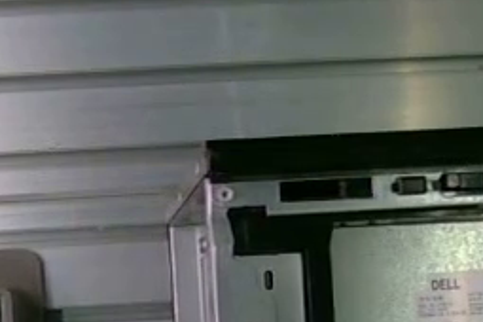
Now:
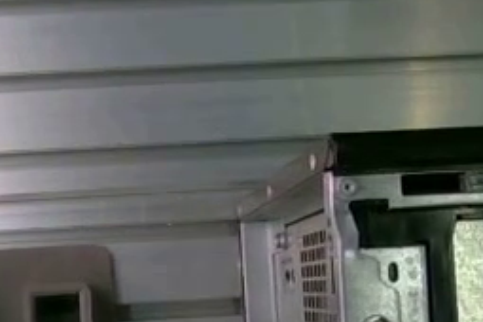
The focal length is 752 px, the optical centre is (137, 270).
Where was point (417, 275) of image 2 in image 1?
[293, 283]
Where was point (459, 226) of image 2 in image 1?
[341, 233]
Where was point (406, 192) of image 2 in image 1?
[284, 199]
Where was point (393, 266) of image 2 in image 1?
[268, 274]
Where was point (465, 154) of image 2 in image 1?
[344, 160]
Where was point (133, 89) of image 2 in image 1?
[65, 94]
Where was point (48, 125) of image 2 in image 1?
out of view
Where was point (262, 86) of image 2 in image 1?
[194, 90]
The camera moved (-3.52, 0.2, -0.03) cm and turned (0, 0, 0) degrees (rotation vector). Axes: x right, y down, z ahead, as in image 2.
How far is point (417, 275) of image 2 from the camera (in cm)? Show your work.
In image 1: (293, 283)
Lens distortion: small
Corrected for the turn = (293, 283) rotated by (0, 0, 0) degrees = (293, 283)
Shift in x = 293 - 417 = -124 px
Pixels from centre = 293 - 137 = 156 px
Depth = (focal length * move right - pixels from centre * move ahead) / shift = (752 * (-3.52) - 156 * (-0.03)) / (-124) = (-2647.04 - (-4.68)) / (-124) = -2642.36 / (-124) = 21.3 cm
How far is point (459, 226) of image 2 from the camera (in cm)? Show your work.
In image 1: (341, 233)
Lens distortion: small
Corrected for the turn = (341, 233) rotated by (0, 0, 0) degrees = (341, 233)
Shift in x = 341 - 459 = -118 px
Pixels from centre = 341 - 137 = 204 px
Depth = (focal length * move right - pixels from centre * move ahead) / shift = (752 * (-3.52) - 204 * (-0.03)) / (-118) = (-2647.04 - (-6.12)) / (-118) = -2640.92 / (-118) = 22.4 cm
